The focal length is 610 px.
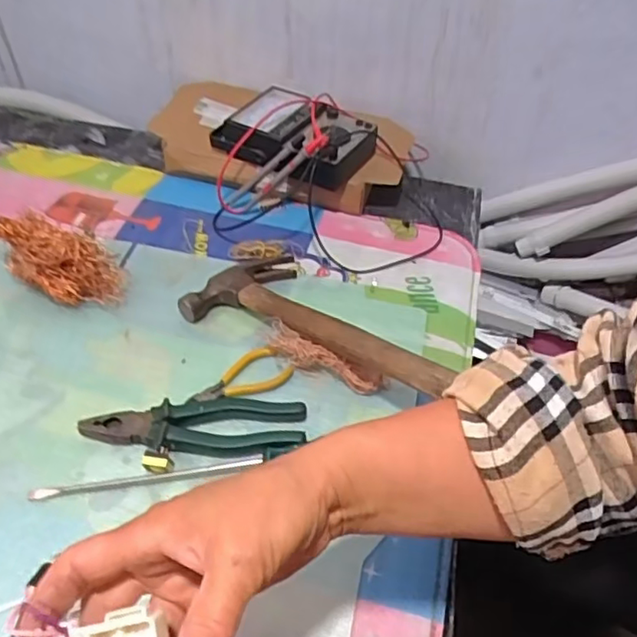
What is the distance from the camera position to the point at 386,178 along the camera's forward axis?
29.52 inches

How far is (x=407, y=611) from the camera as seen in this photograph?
459mm

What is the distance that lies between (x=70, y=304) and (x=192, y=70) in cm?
41.8

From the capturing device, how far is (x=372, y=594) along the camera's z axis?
0.46 meters

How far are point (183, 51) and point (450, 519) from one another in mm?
745

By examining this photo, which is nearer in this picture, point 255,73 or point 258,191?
point 258,191

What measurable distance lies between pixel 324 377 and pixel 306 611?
8.42 inches

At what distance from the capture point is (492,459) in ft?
1.02

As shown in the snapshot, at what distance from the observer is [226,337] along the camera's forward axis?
620 millimetres

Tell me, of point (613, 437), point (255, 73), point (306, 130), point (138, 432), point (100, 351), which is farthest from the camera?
point (255, 73)

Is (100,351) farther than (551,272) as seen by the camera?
No

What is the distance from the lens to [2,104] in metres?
0.87

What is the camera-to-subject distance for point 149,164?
823 millimetres

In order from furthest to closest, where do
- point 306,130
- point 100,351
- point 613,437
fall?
point 306,130 → point 100,351 → point 613,437

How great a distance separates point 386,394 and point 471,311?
0.518ft

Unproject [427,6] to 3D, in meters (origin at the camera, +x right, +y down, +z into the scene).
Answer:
(0.129, -0.372, 0.740)

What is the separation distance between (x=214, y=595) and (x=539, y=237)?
0.76 meters

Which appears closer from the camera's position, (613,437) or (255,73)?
(613,437)

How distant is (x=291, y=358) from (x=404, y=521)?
28.5 cm

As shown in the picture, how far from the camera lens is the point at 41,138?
844 mm

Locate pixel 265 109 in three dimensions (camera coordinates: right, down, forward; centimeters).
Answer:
(-6.6, -26.3, 77.7)

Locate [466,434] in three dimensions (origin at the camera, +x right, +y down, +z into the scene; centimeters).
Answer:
(7.7, 6.0, 31.8)

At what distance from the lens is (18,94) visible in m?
0.87
